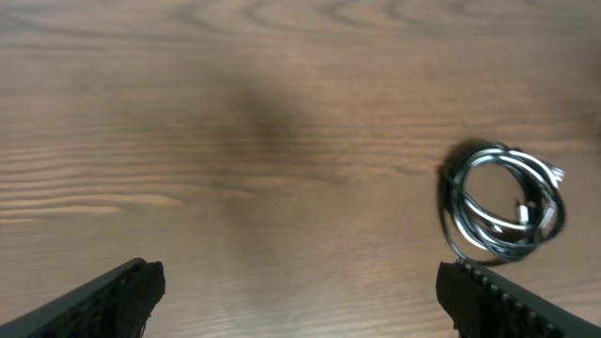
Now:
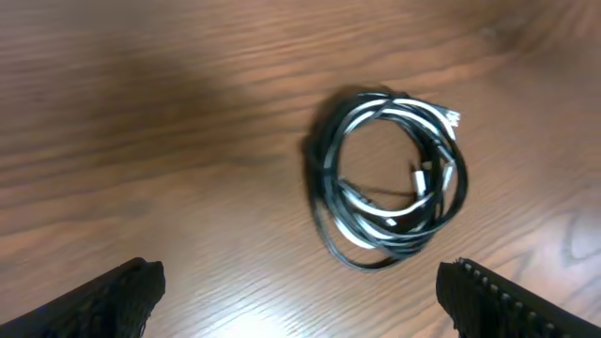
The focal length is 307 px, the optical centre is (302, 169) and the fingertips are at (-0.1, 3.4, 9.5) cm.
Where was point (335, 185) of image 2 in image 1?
[460, 194]
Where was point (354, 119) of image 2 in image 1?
[478, 158]
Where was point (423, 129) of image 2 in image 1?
[531, 175]
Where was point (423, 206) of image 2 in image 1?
[525, 231]
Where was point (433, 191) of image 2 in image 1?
[534, 223]
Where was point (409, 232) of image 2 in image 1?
[512, 242]
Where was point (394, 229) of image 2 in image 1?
[500, 237]
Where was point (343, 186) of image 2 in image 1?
[465, 195]
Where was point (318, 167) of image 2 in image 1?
[450, 180]
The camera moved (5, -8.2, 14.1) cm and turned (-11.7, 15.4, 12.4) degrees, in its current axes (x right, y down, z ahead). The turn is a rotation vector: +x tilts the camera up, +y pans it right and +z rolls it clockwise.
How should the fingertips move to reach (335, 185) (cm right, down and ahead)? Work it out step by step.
Match in image 1: (460, 194)
Lens distortion: small
Corrected for the turn = (460, 194) rotated by (11.7, -15.4, -12.4) degrees = (363, 108)
Disparity in y = 108 - 185 = -77 px
Pixels from centre = 108 - 169 = -61 px
Depth = (focal length · move down - pixels from centre · move ahead) / disparity = (307 · (-8.2) - (-61) · 14.1) / (-77) = (-2517.4 - (-860.1)) / (-77) = -1657.3 / (-77) = 21.5 cm
Right of the camera = (x - centre x) · depth / focal length = (335 - 302) · 21.5 / 307 = 2.3 cm
Down from the camera = (y - centre y) · depth / focal length = (185 - 169) · 21.5 / 307 = 1.1 cm
From the fingertips = (right, down, depth) - fingertips = (2.3, 1.1, 21.5) - (-0.1, 3.4, 9.5) = (2.4, -2.3, 12.0) cm
Is that point where the fingertips would close? no
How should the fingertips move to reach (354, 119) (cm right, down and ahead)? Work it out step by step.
Match in image 1: (478, 158)
Lens distortion: small
Corrected for the turn = (478, 158) rotated by (11.7, -15.4, -12.4) degrees = (373, 72)
Disparity in y = 72 - 119 = -47 px
Pixels from centre = 72 - 169 = -97 px
Depth = (focal length · move down - pixels from centre · move ahead) / disparity = (307 · (-8.2) - (-97) · 14.1) / (-47) = (-2517.4 - (-1367.7)) / (-47) = -1149.7 / (-47) = 24.5 cm
Right of the camera = (x - centre x) · depth / focal length = (354 - 302) · 24.5 / 307 = 4.1 cm
Down from the camera = (y - centre y) · depth / focal length = (119 - 169) · 24.5 / 307 = -4.0 cm
From the fingertips = (right, down, depth) - fingertips = (4.1, -4.0, 24.5) - (-0.1, 3.4, 9.5) = (4.2, -7.4, 15.0) cm
Is that point where the fingertips would close? no
